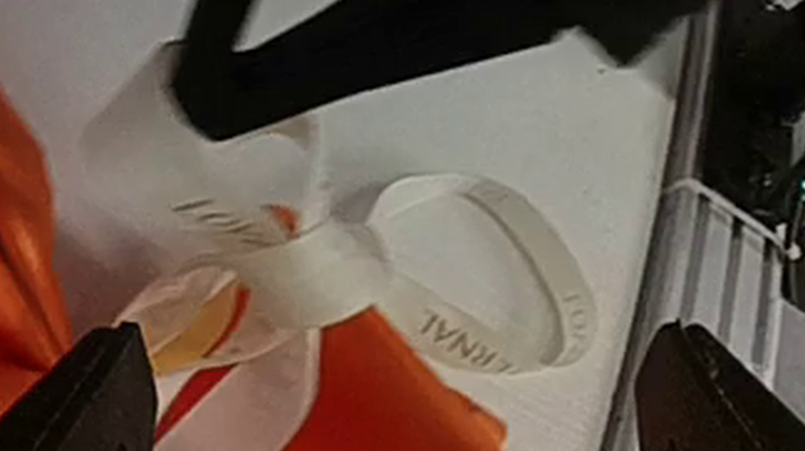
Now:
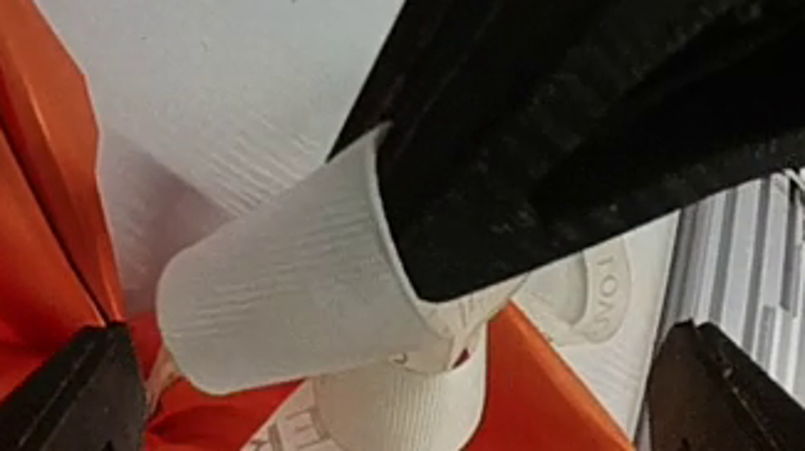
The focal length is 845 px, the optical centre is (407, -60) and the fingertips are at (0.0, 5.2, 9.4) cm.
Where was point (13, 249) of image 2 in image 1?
out of view
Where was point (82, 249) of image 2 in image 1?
[36, 288]
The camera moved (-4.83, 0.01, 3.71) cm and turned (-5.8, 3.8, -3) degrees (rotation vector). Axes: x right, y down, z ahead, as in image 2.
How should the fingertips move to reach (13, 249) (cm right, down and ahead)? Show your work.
Same point in image 1: out of view, so can't triangulate
Depth by eye ≈ 13.5 cm
Right of the camera ≈ -7.1 cm
Down from the camera ≈ 5.6 cm
From the fingertips = (right, down, depth) − fingertips = (-7.1, 5.6, 13.5) − (0.0, 5.2, 9.4) = (-7.1, 0.4, 4.1) cm
Between the fingers? no
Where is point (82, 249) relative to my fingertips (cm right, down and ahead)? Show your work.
Same point in image 1: (36, 288)
Lens distortion: too large to triangulate
Depth by eye ≈ 15.9 cm
Right of the camera ≈ -6.7 cm
Down from the camera ≈ 6.4 cm
From the fingertips = (right, down, depth) − fingertips = (-6.7, 6.4, 15.9) − (0.0, 5.2, 9.4) = (-6.7, 1.2, 6.5) cm
Between the fingers? no
